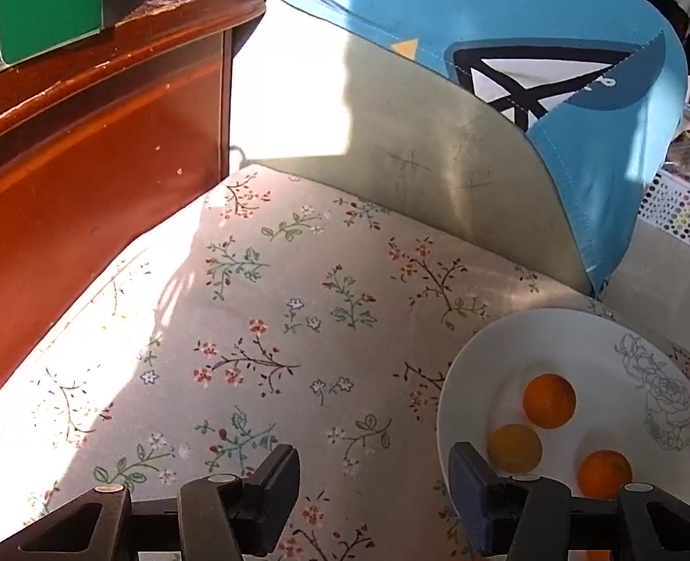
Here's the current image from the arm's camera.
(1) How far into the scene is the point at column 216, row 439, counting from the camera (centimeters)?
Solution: 25.7 centimetres
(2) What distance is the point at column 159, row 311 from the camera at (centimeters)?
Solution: 30.8 centimetres
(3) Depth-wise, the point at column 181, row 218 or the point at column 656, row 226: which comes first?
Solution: The point at column 181, row 218
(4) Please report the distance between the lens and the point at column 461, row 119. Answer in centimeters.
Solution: 33.1 centimetres
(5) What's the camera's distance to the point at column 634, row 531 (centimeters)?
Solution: 6.8 centimetres
